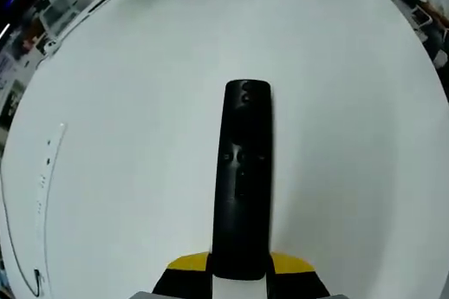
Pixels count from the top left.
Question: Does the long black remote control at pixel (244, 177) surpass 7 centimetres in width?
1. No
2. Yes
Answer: 1

